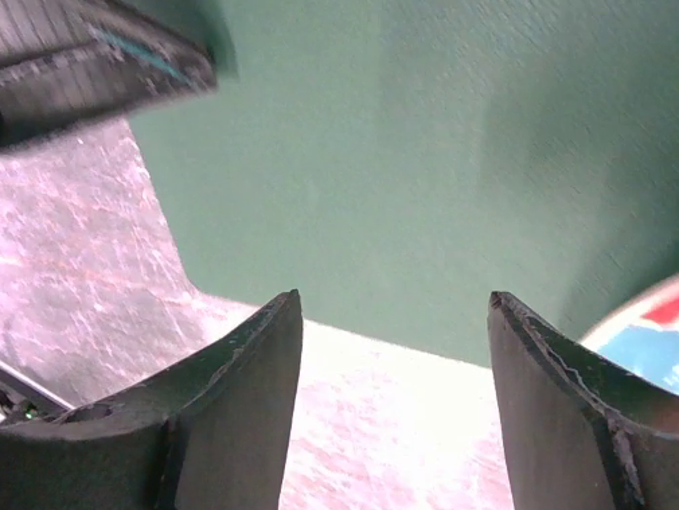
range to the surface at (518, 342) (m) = 0.108
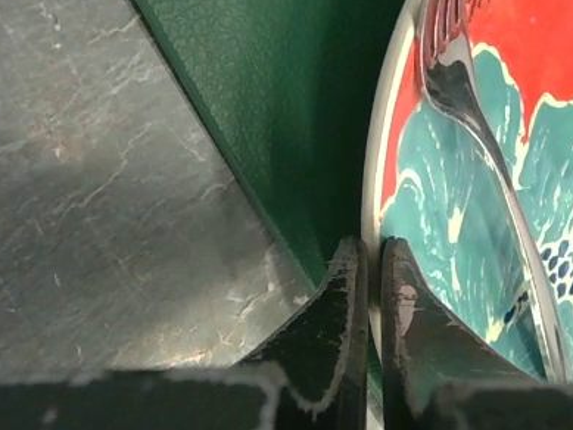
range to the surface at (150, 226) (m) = 0.137
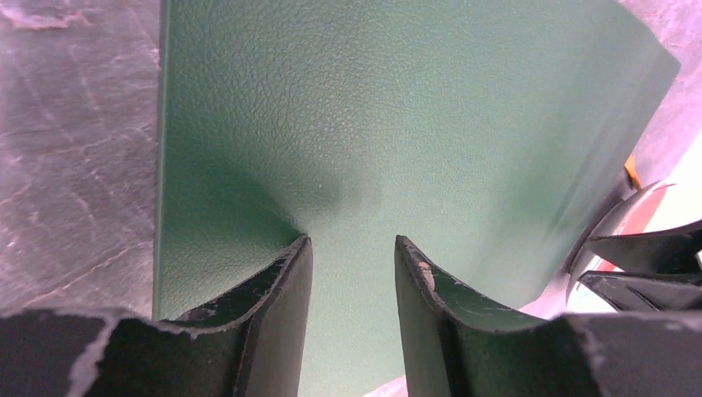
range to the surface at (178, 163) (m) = 0.105
